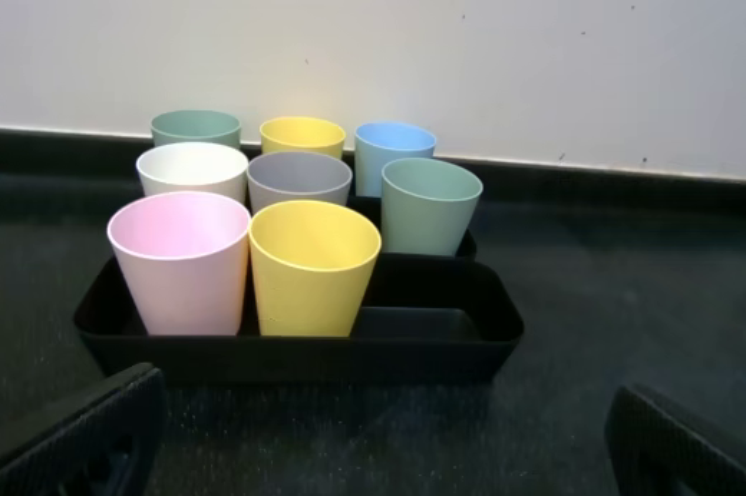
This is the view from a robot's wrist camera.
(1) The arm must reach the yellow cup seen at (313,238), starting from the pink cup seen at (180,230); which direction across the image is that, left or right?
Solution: right
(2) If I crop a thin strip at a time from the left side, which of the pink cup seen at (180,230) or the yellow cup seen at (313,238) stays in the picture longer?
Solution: the yellow cup
